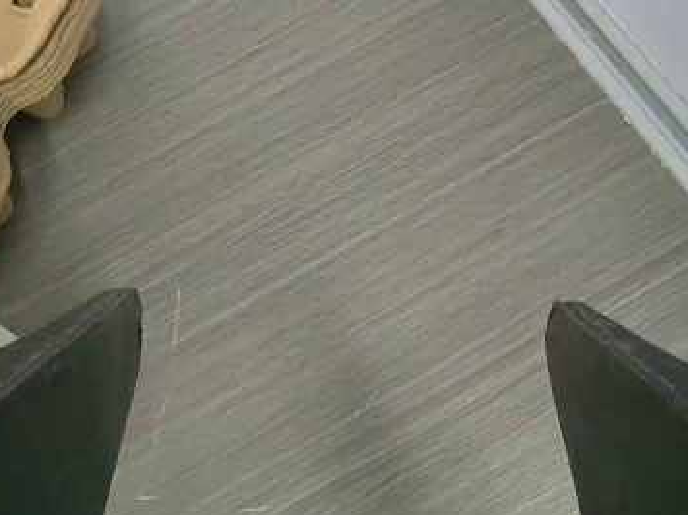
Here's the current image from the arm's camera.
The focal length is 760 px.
Estimate how far from the lens the surface at <508, 415> is. (in meters) 0.325
Estimate how far from the lens the surface at <365, 84> is. (in meters) 0.393
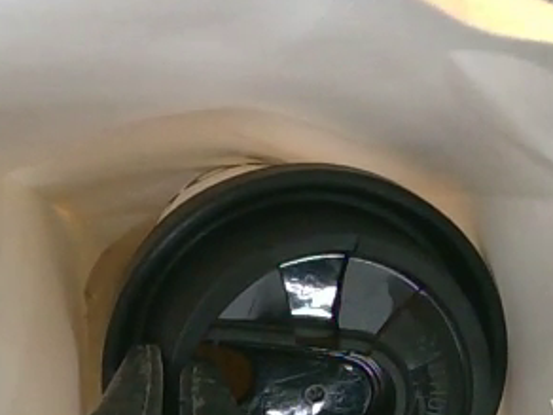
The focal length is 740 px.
Estimate how far from the lens the surface at <343, 203> is. (in meters) 0.148
Estimate how far from the lens the surface at <150, 412> is. (in meters) 0.086
